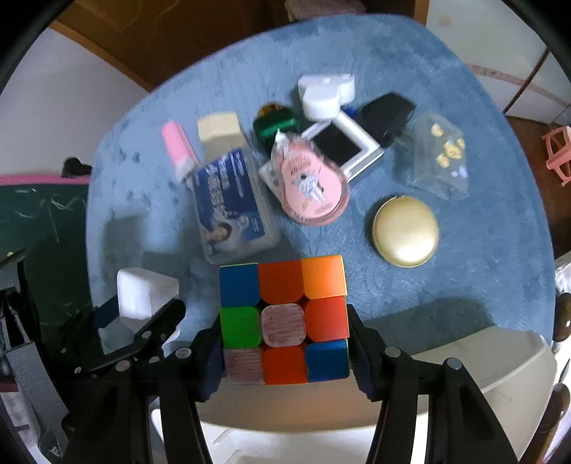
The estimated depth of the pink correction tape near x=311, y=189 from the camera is 14.4 cm.
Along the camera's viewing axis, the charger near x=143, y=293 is 14.8 cm out.
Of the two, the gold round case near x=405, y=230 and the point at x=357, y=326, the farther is the gold round case near x=405, y=230.
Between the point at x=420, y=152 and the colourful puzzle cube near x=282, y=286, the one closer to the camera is the colourful puzzle cube near x=282, y=286.
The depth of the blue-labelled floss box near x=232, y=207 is 16.3 cm.
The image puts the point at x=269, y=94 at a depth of 19.4 cm.
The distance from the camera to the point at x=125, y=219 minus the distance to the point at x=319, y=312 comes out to 15.2 cm.
